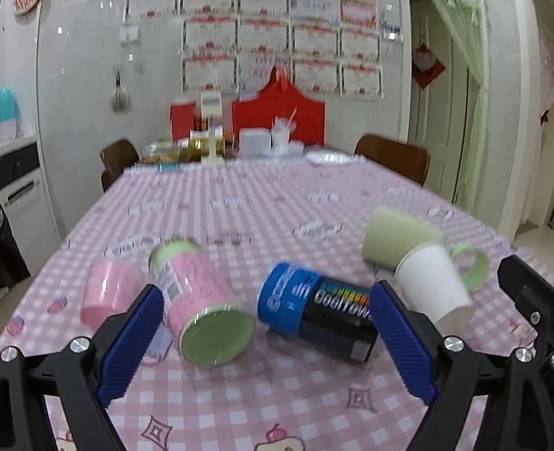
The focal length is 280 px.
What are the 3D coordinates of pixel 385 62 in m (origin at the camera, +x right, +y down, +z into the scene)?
(0.647, -0.940, 1.361)

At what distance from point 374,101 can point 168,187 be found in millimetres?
1306

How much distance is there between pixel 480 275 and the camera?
30.7 centimetres

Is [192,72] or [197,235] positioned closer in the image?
[197,235]

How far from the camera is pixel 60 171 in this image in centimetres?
116.6

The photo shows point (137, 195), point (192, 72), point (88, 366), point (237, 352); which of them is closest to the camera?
point (88, 366)

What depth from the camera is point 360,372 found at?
0.219m

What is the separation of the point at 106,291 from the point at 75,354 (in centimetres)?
19.3

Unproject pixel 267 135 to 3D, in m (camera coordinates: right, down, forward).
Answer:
(-0.033, -0.324, 0.986)

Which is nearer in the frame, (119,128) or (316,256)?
(316,256)

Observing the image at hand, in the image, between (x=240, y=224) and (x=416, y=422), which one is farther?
(x=240, y=224)

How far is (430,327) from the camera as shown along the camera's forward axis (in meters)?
0.081

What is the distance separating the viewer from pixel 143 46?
1040 mm

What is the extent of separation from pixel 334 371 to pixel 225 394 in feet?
0.313

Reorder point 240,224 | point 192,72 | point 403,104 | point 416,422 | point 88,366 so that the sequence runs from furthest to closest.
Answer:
point 403,104, point 192,72, point 240,224, point 416,422, point 88,366

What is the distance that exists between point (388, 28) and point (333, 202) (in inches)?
55.35

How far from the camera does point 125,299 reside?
0.232 meters

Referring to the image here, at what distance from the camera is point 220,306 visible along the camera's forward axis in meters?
0.203

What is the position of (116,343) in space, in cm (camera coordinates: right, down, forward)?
(-4.9, 3.8, 7.2)

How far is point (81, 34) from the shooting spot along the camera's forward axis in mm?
903

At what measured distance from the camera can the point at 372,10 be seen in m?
1.205

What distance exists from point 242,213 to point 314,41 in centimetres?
119.3

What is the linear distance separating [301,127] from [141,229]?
3.092 ft
